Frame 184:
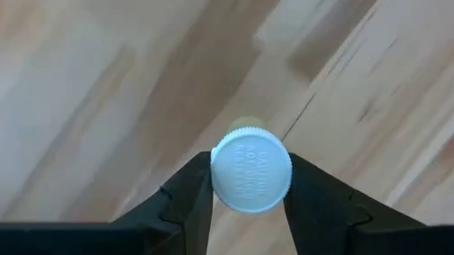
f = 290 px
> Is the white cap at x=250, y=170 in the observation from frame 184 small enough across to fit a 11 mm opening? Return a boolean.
False
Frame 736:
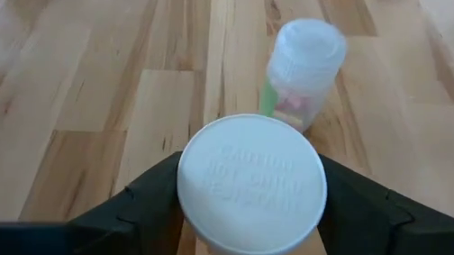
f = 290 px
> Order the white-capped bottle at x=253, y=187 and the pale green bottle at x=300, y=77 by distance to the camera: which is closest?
white-capped bottle
